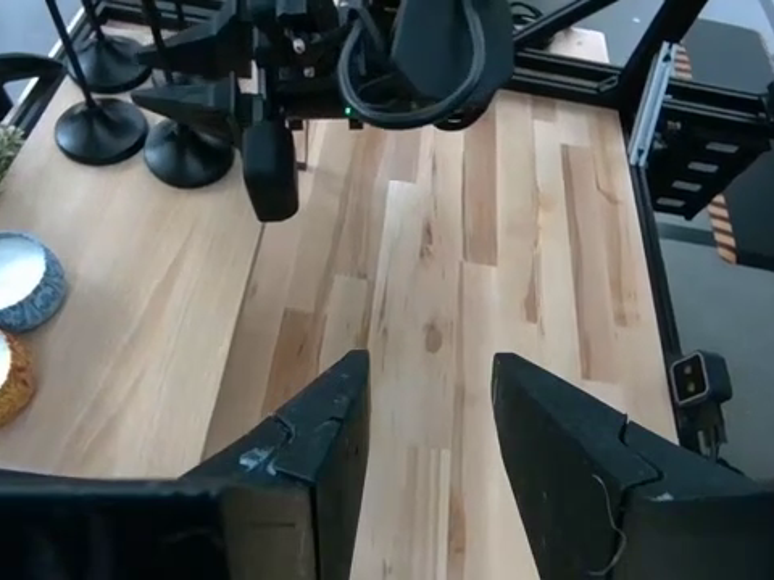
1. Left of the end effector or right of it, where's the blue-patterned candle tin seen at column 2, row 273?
Left.
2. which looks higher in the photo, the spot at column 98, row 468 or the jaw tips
The jaw tips.
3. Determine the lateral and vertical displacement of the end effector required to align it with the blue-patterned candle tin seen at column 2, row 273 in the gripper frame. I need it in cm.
Left 24.6 centimeters, down 4.1 centimeters.
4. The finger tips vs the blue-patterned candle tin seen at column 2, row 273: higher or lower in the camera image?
Lower.
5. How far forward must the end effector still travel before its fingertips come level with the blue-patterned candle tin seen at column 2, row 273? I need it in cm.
20.4 centimeters.
